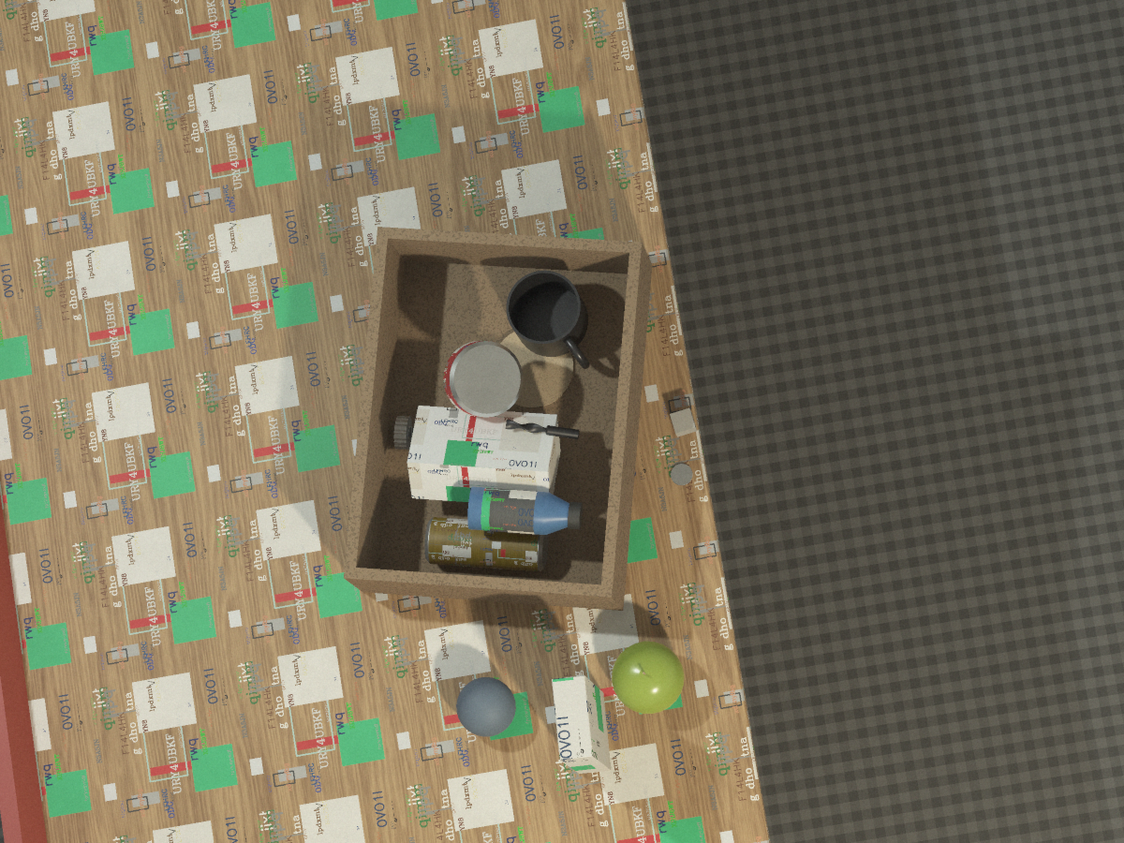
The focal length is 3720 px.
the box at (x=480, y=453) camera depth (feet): 13.6
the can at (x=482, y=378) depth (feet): 13.6
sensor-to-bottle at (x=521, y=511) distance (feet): 13.5
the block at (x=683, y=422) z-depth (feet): 13.8
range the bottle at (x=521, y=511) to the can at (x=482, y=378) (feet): 0.5
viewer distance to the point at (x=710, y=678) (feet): 13.7
